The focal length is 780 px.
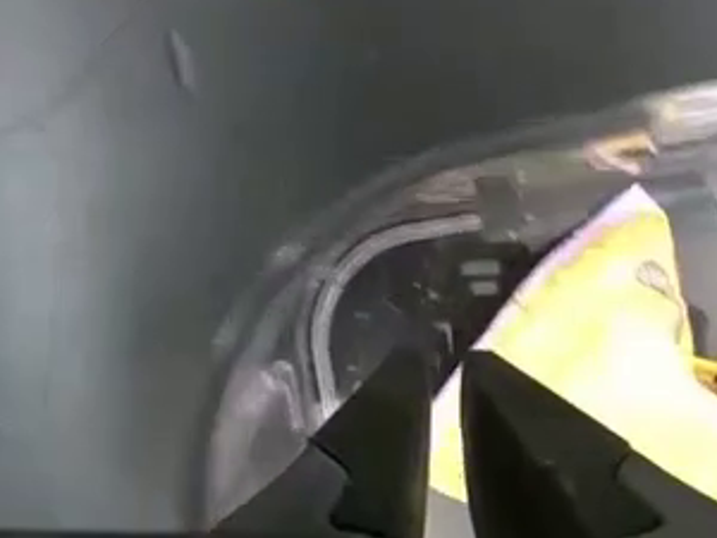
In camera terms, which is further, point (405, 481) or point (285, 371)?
point (285, 371)

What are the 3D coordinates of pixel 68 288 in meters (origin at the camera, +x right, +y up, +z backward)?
(-0.061, -0.004, -0.164)

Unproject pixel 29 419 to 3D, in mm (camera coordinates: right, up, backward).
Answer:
(-70, -32, -168)

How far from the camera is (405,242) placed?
0.170m

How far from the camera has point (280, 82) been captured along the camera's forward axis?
0.537 ft

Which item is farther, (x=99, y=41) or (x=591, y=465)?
(x=99, y=41)

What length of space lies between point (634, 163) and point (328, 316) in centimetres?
7.7

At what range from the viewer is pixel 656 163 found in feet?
0.567

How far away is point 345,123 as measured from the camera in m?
0.166

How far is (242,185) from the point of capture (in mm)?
166

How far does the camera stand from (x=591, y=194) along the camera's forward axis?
0.173 m

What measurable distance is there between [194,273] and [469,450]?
0.090 m

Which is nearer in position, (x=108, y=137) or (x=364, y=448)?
(x=364, y=448)

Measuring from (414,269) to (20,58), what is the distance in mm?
93

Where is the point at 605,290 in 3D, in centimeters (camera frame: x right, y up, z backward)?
(4.5, -0.4, -14.1)

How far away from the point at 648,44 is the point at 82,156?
0.411 feet

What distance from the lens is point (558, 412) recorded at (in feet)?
0.271

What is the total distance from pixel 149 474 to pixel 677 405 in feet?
0.364

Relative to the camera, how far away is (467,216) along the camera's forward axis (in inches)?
6.72

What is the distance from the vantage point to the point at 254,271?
168 millimetres
